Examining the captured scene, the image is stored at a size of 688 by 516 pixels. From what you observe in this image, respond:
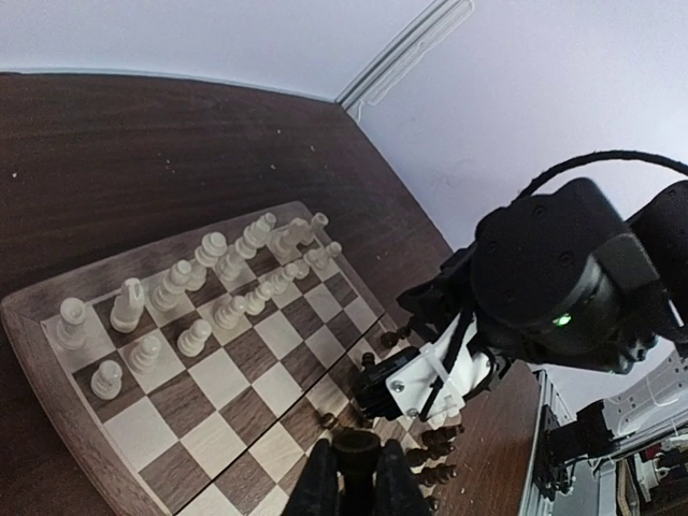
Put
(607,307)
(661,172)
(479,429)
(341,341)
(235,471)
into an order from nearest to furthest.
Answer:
(607,307) < (235,471) < (341,341) < (479,429) < (661,172)

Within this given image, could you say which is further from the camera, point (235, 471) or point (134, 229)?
point (134, 229)

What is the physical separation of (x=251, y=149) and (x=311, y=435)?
317 mm

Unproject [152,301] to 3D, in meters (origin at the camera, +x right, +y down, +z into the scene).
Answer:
(-0.122, 0.020, 0.196)

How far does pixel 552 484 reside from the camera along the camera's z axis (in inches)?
17.07

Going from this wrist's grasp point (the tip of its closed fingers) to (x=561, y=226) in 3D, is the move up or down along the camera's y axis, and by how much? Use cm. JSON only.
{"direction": "up", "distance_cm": 7.0}

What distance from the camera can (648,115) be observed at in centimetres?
46.9

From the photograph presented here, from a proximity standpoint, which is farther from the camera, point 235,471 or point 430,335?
point 430,335

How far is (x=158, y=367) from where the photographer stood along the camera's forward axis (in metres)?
0.179

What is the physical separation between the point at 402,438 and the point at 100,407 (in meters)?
0.228

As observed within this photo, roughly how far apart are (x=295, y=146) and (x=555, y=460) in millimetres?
633

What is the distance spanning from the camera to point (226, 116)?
1.296 feet

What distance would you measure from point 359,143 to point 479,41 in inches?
12.90

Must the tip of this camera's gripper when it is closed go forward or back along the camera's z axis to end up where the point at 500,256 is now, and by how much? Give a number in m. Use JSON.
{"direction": "forward", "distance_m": 0.055}

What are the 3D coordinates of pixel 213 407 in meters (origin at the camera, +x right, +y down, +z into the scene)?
(-0.082, 0.081, 0.189)

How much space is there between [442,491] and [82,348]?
33.2cm

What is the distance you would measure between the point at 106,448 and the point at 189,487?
47mm

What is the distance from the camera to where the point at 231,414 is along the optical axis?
0.195m

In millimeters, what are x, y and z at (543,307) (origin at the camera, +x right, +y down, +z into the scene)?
(71, 15, 123)

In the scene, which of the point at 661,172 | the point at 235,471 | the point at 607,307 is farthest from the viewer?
the point at 661,172

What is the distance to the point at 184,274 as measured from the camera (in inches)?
7.10

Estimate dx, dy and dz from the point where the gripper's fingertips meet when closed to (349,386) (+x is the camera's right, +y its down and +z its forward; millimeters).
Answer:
(-5, 39, 180)

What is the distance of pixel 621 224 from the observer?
0.107 meters

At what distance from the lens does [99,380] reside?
0.466 ft

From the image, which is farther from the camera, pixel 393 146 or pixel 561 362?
pixel 393 146

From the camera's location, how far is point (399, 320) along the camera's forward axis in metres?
0.416

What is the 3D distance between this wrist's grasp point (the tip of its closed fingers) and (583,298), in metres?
0.099
